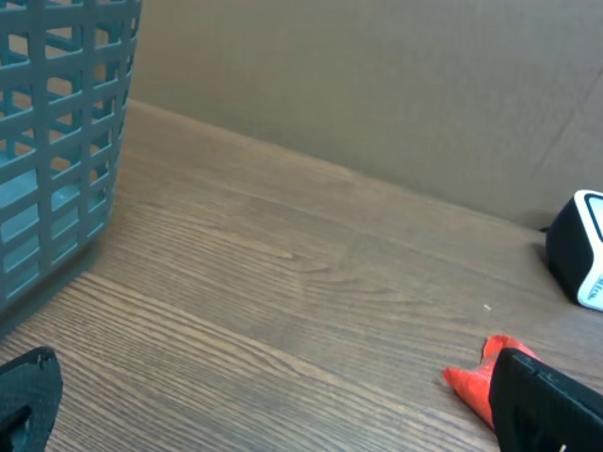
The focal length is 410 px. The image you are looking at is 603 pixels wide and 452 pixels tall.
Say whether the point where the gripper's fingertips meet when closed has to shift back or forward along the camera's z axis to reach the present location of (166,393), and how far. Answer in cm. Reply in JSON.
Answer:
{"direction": "forward", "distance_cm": 16.1}

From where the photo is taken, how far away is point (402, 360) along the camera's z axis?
33.3cm

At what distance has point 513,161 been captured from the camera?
56.5cm

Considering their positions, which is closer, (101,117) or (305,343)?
(101,117)

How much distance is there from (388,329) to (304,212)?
7.02 inches

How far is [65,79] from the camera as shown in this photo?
0.692 ft

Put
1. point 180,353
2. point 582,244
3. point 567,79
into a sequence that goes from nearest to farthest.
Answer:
point 180,353 → point 582,244 → point 567,79

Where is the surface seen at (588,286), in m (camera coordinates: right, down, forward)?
(0.298, 0.064, 0.448)

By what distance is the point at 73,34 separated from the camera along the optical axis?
21.0cm

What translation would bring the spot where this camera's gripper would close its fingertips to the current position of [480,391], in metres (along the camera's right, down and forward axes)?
(0.047, 0.002, -0.004)

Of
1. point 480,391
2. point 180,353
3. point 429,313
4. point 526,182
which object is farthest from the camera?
point 526,182

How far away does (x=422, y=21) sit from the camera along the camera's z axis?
514 millimetres

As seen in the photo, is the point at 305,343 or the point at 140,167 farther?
the point at 140,167

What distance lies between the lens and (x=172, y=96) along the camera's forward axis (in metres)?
0.64

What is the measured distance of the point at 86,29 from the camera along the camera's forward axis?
0.679 feet

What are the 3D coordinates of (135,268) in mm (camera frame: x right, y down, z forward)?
(-143, 36, 338)

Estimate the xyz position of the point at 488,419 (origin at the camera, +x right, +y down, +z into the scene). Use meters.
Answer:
(0.039, 0.041, 0.088)

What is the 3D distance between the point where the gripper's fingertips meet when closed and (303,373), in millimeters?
216

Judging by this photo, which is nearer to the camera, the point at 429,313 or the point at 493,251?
the point at 429,313

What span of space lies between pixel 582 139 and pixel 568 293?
0.20m

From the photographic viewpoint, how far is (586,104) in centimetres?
51.6

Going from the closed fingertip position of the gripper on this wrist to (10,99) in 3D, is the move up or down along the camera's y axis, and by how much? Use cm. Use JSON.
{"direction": "up", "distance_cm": 10.1}

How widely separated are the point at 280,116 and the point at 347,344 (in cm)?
39.0

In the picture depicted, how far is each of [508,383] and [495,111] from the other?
1.758 ft

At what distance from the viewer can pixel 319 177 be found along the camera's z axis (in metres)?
0.57

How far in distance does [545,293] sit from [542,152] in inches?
7.61

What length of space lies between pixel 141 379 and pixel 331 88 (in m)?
0.46
